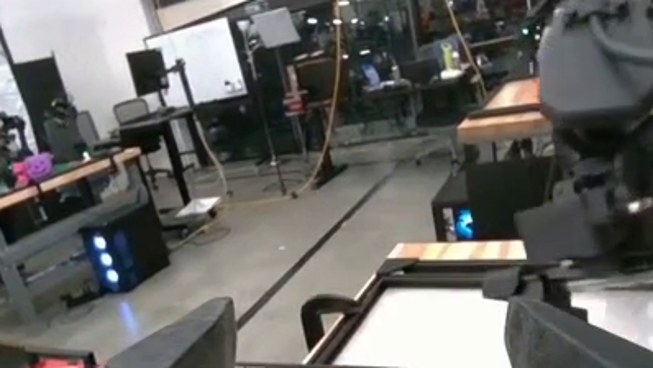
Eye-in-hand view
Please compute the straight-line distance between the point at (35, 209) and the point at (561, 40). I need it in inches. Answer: Roughly 137.0 in.
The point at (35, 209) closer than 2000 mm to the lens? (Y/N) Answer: N.
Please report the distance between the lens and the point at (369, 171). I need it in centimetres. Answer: Roughly 488.8 cm.
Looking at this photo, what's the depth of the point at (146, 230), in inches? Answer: Roughly 139.2 in.
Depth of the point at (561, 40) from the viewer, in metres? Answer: Roughly 0.298 m.
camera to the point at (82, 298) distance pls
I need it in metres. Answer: Roughly 3.376 m.
